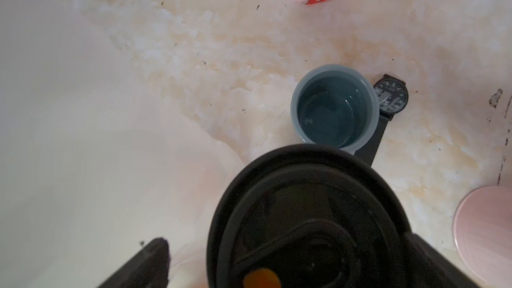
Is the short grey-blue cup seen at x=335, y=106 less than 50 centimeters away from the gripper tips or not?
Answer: Yes.
